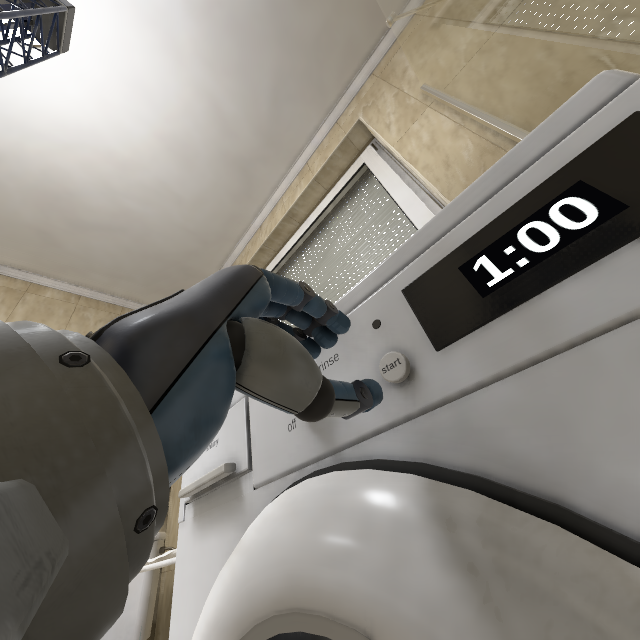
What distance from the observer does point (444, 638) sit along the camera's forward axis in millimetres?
93

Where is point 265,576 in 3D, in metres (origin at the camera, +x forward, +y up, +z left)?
(0.163, -0.164, 0.035)

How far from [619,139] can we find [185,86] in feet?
6.53

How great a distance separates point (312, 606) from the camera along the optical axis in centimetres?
13.7

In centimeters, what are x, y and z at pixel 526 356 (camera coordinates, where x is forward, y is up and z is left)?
(13.1, -1.9, -10.7)

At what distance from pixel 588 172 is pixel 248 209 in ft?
7.17

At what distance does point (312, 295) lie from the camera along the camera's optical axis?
150mm

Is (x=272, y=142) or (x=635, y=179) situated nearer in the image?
(x=635, y=179)

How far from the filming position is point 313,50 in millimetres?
1424

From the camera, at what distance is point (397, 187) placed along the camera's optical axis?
1.27 metres

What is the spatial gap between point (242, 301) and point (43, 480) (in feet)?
0.22

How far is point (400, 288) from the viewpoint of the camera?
0.656ft

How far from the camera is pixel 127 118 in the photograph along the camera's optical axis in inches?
57.93

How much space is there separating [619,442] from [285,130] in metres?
2.08

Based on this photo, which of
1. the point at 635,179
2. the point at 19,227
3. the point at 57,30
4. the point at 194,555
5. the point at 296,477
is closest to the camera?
the point at 635,179

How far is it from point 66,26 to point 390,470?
4.404 feet

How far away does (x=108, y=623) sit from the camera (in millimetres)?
40

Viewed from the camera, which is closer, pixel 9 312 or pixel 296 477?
pixel 296 477

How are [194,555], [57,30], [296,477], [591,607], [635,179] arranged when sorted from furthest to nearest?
[57,30]
[194,555]
[296,477]
[635,179]
[591,607]

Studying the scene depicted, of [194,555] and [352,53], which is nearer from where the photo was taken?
[194,555]

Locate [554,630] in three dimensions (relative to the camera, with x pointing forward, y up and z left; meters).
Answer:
(0.080, -0.098, -0.074)

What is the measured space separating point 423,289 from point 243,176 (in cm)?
204.4

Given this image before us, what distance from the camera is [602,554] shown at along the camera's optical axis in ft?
0.29
